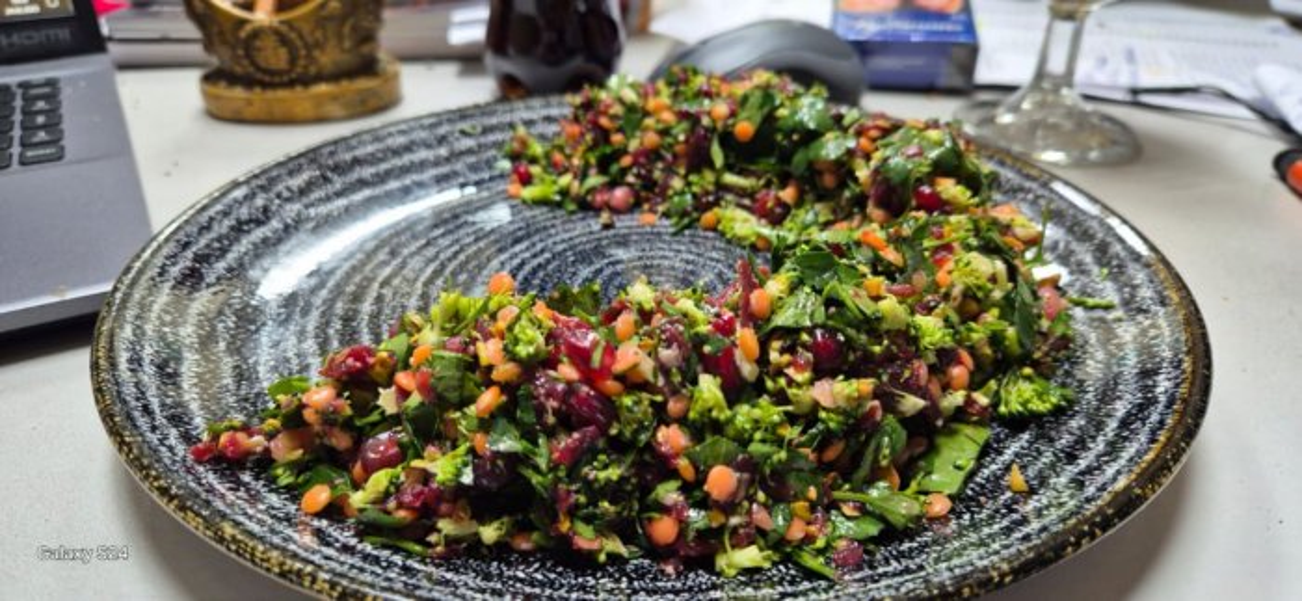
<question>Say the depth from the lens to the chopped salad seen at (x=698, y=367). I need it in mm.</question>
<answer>321</answer>
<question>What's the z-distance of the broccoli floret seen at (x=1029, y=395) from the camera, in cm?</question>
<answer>35.8</answer>
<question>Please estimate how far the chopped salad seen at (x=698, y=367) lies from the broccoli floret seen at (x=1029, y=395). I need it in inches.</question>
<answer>3.6</answer>
